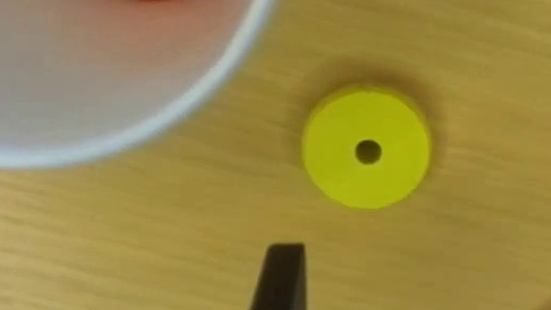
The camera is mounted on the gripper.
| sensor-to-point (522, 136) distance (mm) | 223 |
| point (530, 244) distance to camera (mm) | 234 |
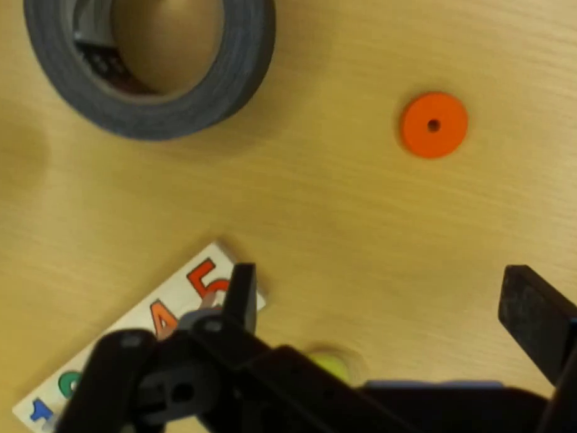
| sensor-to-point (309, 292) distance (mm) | 310 |
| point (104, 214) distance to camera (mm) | 310 |
